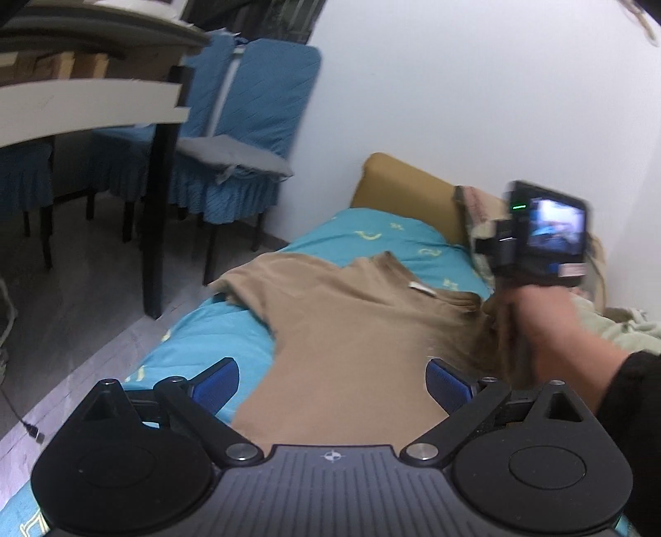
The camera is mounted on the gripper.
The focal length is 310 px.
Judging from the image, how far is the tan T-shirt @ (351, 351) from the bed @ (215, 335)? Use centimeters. It comes to 16 centimeters.
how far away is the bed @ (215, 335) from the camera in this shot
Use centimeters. The depth is 32 centimeters.
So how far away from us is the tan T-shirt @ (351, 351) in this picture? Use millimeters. Maybe 347 millimeters.
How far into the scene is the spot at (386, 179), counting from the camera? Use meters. About 0.98 meters from the camera.
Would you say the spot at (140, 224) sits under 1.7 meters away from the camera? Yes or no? yes
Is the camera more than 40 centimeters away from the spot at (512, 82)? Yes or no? yes
